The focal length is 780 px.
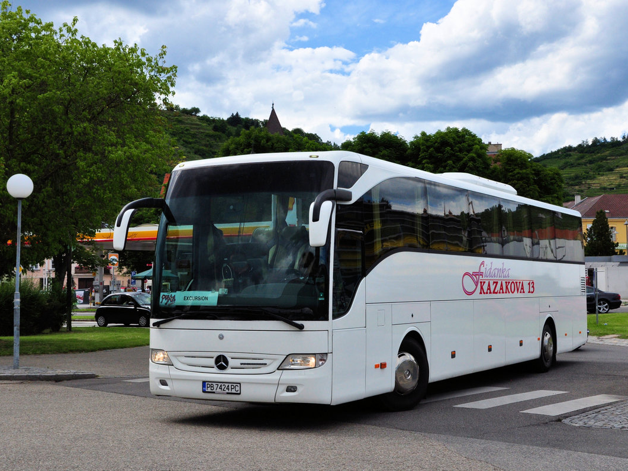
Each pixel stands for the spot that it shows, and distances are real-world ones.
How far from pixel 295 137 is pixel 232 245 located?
45143 millimetres

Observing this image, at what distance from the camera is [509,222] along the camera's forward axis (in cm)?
1412

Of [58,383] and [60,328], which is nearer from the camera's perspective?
[58,383]

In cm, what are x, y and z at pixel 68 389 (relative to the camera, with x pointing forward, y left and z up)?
(1294, 404, -254)

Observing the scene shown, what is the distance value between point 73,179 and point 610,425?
624 inches

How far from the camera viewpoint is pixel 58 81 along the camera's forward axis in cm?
2008

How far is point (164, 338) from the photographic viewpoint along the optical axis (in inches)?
363

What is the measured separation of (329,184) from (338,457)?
3.25 meters

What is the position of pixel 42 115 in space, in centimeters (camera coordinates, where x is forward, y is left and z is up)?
(2022, 699, 310)

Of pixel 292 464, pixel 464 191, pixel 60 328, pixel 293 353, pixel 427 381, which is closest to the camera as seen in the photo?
pixel 292 464

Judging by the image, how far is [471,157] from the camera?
51849 millimetres

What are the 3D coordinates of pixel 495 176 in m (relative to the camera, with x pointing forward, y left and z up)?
(54.54, -12.70, 4.12)

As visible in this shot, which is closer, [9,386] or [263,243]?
[263,243]

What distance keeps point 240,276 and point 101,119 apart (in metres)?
14.2

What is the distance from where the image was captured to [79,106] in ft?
67.9

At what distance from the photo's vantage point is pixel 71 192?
68.7 feet

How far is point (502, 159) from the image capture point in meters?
56.6

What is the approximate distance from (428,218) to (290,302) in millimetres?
3328

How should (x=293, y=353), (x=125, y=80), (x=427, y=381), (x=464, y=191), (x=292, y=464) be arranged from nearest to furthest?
(x=292, y=464) → (x=293, y=353) → (x=427, y=381) → (x=464, y=191) → (x=125, y=80)

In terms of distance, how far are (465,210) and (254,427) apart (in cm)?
528

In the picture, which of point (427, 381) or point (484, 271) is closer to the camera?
point (427, 381)

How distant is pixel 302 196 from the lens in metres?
9.03

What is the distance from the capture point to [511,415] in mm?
9971
